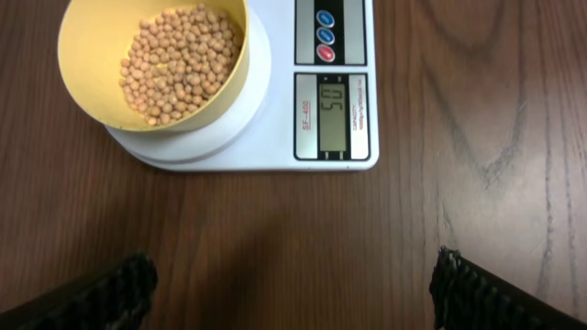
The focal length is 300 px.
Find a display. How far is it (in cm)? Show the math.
Position in the image: (333, 97)
Edges: (331, 83), (333, 150)
Span in pixels = sqrt((333 - 331)^2 + (150 - 83)^2) = 67 px
Actual span: about 5.1 cm
Distance from the camera = focal length * actual span / span in pixels = 300 * 5.1 / 67 = 22.8 cm
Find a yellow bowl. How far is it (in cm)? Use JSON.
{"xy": [98, 31], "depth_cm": 19.5}
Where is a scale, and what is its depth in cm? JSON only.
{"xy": [296, 125], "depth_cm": 21.6}
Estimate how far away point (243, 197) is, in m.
0.228
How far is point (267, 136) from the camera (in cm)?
21.6
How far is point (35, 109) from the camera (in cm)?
27.3
